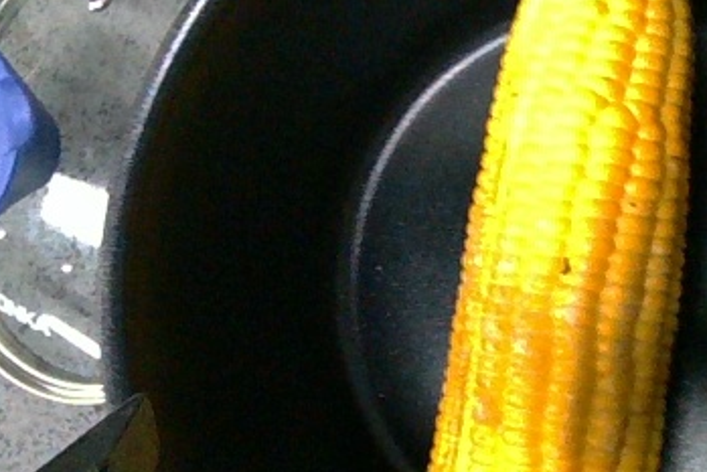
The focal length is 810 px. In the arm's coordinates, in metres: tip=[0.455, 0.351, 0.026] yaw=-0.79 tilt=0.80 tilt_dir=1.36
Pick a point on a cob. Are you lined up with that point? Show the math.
Cob: pixel (566, 286)
Going straight down, the gripper lands at: (618, 385)
Gap right in the picture: about -0.009 m
Gap up in the picture: about 0.020 m
Picture right, in the arm's axes = (cos(yaw), sin(yaw)) = (cos(-0.79), sin(-0.79)) = (0.704, -0.710)
Picture up, in the arm's axes = (-sin(yaw), cos(yaw)) = (0.710, 0.704)
Move = gap right * picture right + gap up * picture up = -0.009 * (0.704, -0.710) + 0.020 * (0.710, 0.704) = (0.008, 0.020) m
Target = tip + move = (0.455, 0.351) + (0.008, 0.020) = (0.463, 0.371) m
Distance to move = sqrt(0.008^2 + 0.020^2) = 0.022 m
Lined up (within 0.02 m)? 0.022 >= 0.02, so no
